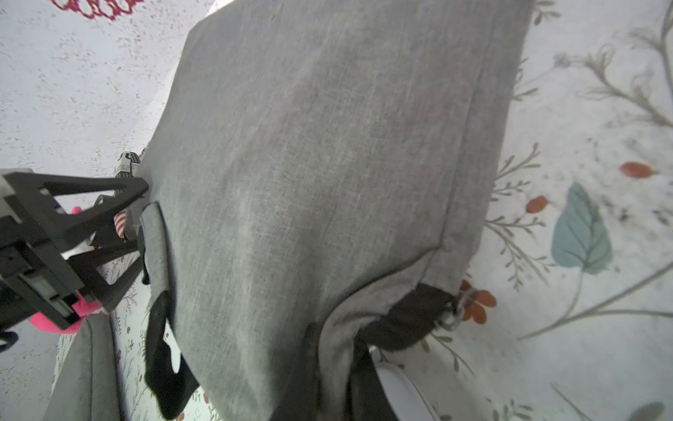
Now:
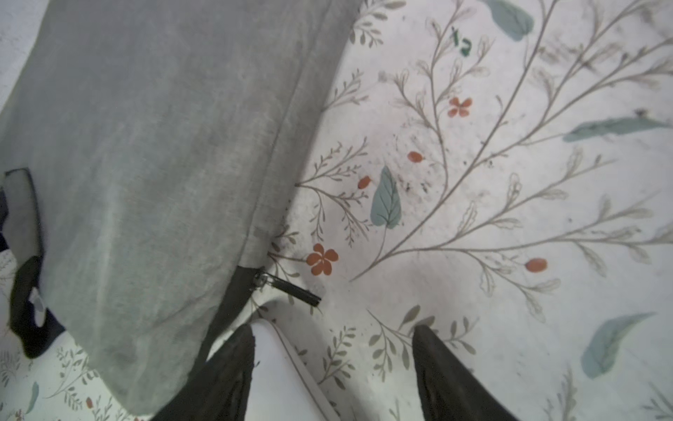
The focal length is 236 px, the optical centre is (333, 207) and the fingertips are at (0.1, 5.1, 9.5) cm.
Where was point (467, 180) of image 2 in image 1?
out of view
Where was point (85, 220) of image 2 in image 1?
[215, 243]
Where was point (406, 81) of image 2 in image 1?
[609, 62]
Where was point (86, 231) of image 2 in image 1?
[218, 256]
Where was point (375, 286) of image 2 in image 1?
[566, 355]
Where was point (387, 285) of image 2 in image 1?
[591, 358]
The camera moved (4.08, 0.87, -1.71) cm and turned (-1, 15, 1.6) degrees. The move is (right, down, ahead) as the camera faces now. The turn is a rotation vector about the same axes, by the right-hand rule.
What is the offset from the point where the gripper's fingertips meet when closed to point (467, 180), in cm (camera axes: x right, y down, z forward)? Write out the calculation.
Same point in image 1: out of view, so can't triangulate
Depth by eye ≈ 11.9 cm
Right of the camera = (x − centre x) × depth / focal length = (467 − 333) × 11.9 / 236 = 6.8 cm
Down from the camera = (y − centre y) × depth / focal length = (180 − 207) × 11.9 / 236 = -1.4 cm
Offset = (right, down, depth) − fingertips = (6.8, -1.4, 11.9) − (0.1, 5.1, 9.5) = (6.7, -6.5, 2.4) cm
Between the fingers? no
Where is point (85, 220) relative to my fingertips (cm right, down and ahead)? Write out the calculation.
Same point in image 1: (215, 243)
Lens distortion: small
Without the rotation = (215, 243) rotated by (1, -15, -1.6) degrees = (126, 250)
Disparity in x = 126 − 85 = 41 px
Pixels from centre = 126 − 333 = -207 px
Depth = (focal length × move right − pixels from centre × move ahead) / disparity = (236 × 4.08 − (-207) × (-1.71)) / 41 = (962.88 − 353.97) / 41 = 608.91 / 41 = 14.9 cm
Right of the camera ≈ -15.8 cm
Down from the camera ≈ 0.7 cm
Offset = (right, down, depth) − fingertips = (-15.8, 0.7, 14.9) − (0.1, 5.1, 9.5) = (-15.9, -4.4, 5.4) cm
Between the fingers? no
